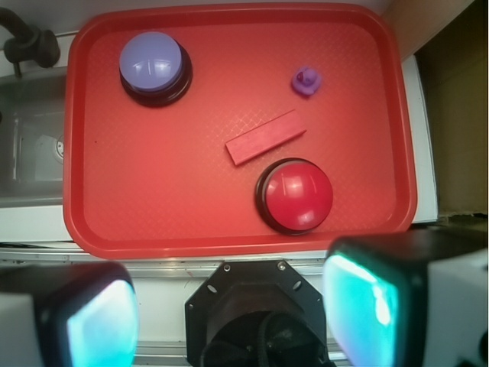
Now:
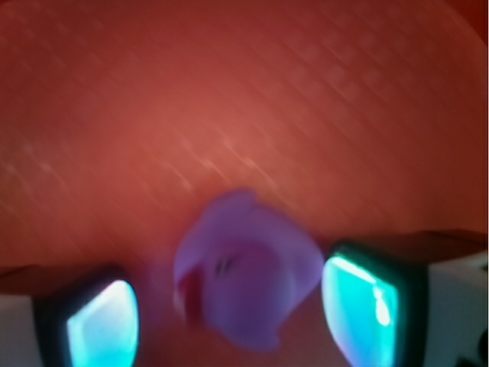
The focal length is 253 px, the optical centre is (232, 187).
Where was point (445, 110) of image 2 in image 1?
[348, 52]
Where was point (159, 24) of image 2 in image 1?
[278, 36]
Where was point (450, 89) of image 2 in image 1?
[349, 47]
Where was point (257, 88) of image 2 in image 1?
[302, 49]
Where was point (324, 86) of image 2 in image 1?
[317, 48]
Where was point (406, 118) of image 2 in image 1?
[337, 54]
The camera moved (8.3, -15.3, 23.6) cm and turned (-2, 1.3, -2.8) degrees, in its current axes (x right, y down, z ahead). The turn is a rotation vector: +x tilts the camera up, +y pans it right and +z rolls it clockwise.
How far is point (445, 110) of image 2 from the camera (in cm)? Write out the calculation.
Same point in image 1: (348, 52)
Lens distortion: too large to triangulate
Depth ≈ 7.5 cm
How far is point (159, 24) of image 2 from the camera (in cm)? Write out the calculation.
Same point in image 1: (278, 36)
Lens distortion: too large to triangulate
Depth ≈ 7.2 cm
